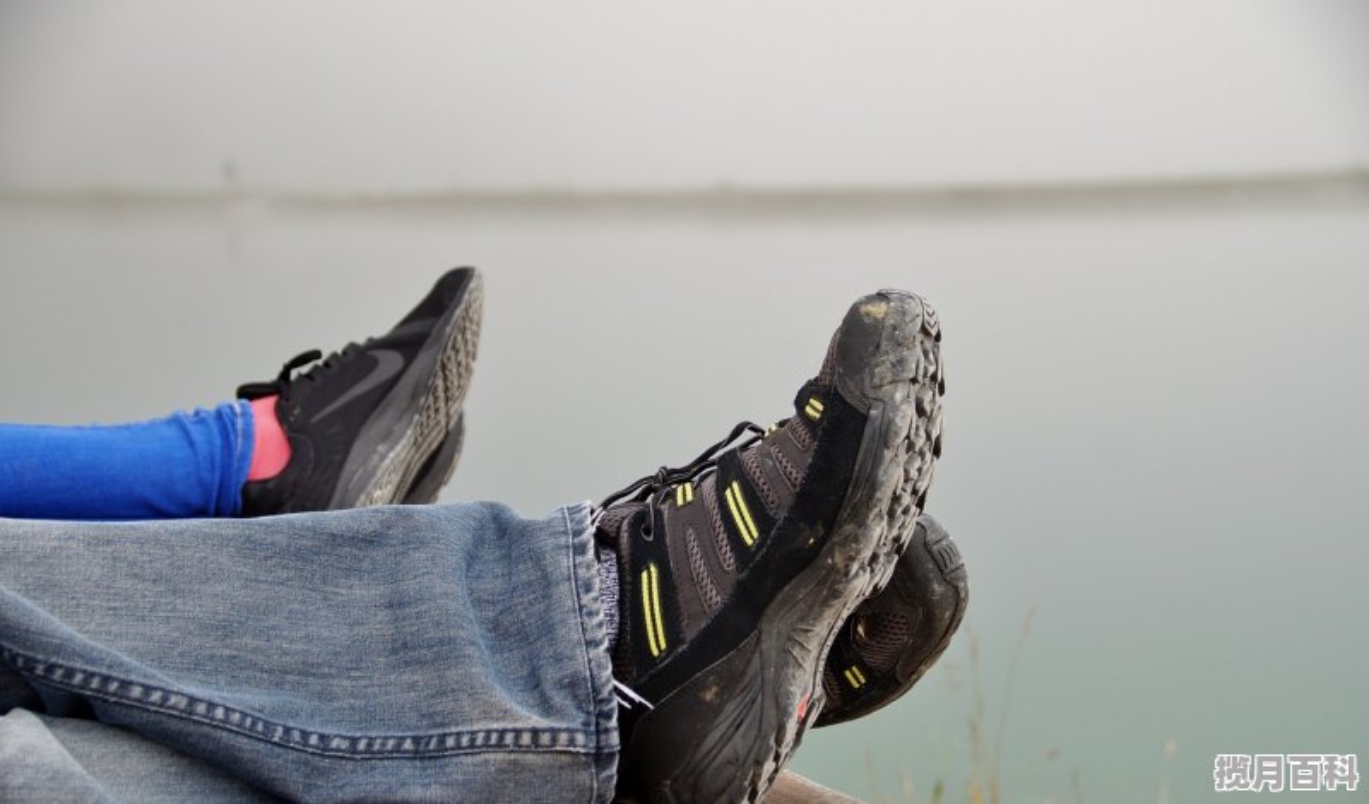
Input: Farther one, the shoe lace at pixel (x=685, y=471) or the black sneaker at pixel (x=372, y=407)? Reply in plain English.
Output: It would be the black sneaker.
Input: Depth check: which is nearer the camera, the sneaker sole at pixel (x=414, y=411) or the spot at (x=368, y=673)? Reply in plain English.
Output: The spot at (x=368, y=673), it seems.
Input: The pink sock at pixel (x=267, y=442) is how far from the camera? Reply in plain English.
Output: About 1.34 m.
Input: Distance, the black sneaker at pixel (x=372, y=407) to the pink sock at pixel (x=267, y=442)? Reply in plain English.
Output: approx 0.08 m
Input: Say the depth of the spot at (x=416, y=349). Reply in plain English.
Output: That's 1.41 m.
Input: Farther one, the spot at (x=175, y=596) or the spot at (x=38, y=438)? Reply in plain English.
Output: The farther one is the spot at (x=38, y=438).
